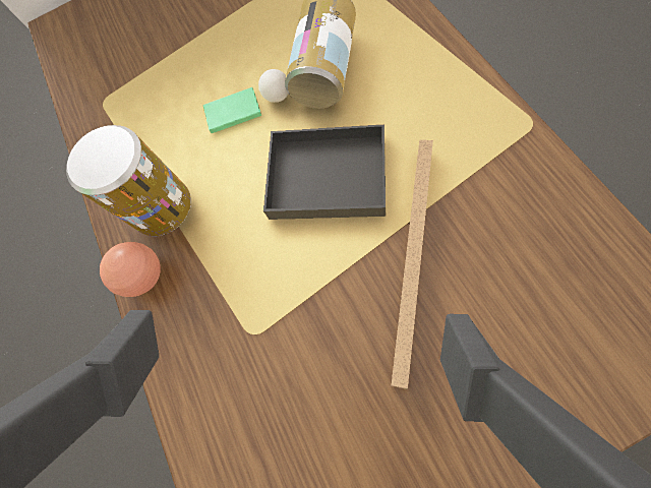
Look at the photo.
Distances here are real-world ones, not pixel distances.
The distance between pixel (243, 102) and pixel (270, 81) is 5 centimetres.
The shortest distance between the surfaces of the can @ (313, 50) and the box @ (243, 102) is 4 centimetres.
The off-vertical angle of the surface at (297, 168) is 90°.
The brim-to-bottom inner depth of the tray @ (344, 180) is 2 centimetres.
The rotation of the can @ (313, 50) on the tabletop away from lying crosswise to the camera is 81°.
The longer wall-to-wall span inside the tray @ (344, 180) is 12 centimetres.
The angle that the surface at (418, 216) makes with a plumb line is 90°.
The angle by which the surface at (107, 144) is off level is 0°.
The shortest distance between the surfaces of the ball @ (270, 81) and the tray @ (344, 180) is 5 centimetres.
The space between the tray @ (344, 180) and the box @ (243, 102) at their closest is 4 centimetres.
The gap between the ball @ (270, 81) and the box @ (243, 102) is 1 centimetre.
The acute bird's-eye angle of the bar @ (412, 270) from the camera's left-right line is 80°.
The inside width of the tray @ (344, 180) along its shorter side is 9 centimetres.
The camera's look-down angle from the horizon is 68°.
